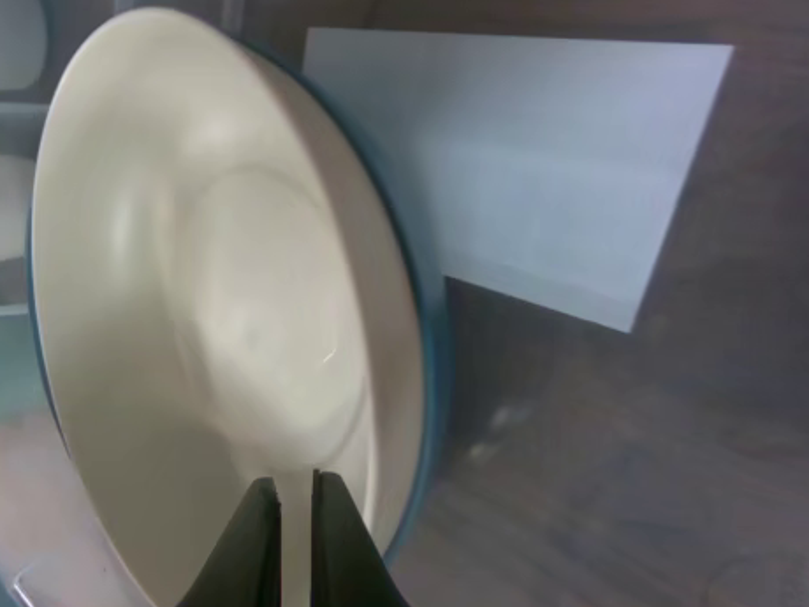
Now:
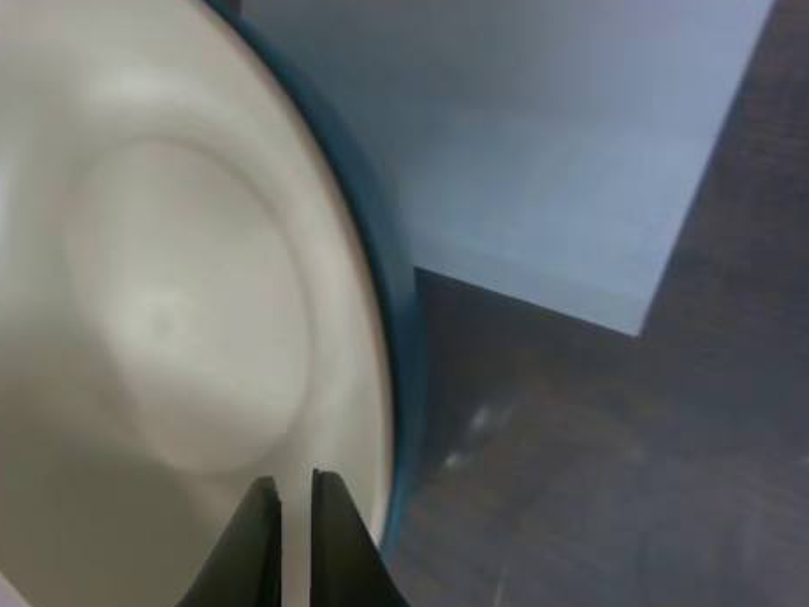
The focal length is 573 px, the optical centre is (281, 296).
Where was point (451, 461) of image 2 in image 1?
[476, 451]
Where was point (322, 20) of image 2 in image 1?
[369, 71]
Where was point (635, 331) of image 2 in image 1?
[627, 328]
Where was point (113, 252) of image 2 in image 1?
[187, 263]
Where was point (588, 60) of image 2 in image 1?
[586, 105]
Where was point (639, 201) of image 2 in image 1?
[630, 220]
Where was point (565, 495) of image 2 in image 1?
[574, 473]
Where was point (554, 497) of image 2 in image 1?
[565, 475]
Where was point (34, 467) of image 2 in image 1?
[114, 446]
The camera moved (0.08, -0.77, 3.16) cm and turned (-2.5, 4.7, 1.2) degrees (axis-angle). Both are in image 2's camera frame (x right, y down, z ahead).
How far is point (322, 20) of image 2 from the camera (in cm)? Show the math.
Match in image 1: (369, 71)
Lens distortion: small
With the camera's turn undone = (369, 71) rotated by (2.5, -4.7, -1.2) degrees = (318, 42)
Parallax in y = 42 - 20 = 22 px
Pixels from centre = 42 - 296 = -254 px
Depth = (focal length × move down - pixels from centre × move ahead) / parallax = (573 × (-0.77) - (-254) × 3.16) / 22 = (-441.21 - (-802.64)) / 22 = 361.43 / 22 = 16.4 cm
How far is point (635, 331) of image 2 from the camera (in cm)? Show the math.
Match in image 1: (627, 328)
Lens distortion: small
With the camera's turn undone = (627, 328) rotated by (2.5, -4.7, -1.2) degrees = (566, 296)
Parallax in x = 566 - 635 = -69 px
Pixels from centre = 566 - 281 = 285 px
Depth = (focal length × move right - pixels from centre × move ahead) / parallax = (573 × 0.08 - 285 × 3.16) / (-69) = (45.84 - 900.6) / (-69) = -854.76 / (-69) = 12.4 cm
